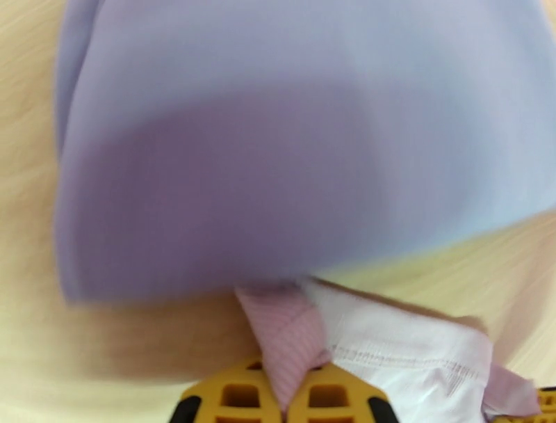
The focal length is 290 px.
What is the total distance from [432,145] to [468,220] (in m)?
0.03

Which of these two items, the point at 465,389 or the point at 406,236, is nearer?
the point at 406,236

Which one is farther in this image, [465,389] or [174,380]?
[465,389]

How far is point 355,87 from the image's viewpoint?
0.208 ft

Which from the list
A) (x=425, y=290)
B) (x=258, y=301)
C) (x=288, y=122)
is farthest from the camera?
(x=425, y=290)

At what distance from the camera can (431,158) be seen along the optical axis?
0.07 meters

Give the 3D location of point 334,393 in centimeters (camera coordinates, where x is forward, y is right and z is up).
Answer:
(6.8, 1.5, -4.8)

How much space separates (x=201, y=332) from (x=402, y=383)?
0.297ft

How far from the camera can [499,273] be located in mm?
120

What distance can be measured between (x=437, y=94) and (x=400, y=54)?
0.051 feet

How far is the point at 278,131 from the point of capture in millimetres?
60

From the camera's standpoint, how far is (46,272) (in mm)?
71

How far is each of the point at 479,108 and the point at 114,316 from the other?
0.14 meters

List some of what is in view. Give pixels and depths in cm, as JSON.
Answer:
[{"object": "mauve garment", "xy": [289, 341], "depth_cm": 7.5}]

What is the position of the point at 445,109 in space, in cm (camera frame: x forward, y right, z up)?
(6.9, 4.7, 3.1)

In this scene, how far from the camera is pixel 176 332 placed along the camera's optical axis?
8.4 centimetres

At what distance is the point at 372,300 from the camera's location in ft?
0.33

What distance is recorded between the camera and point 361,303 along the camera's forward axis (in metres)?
0.10
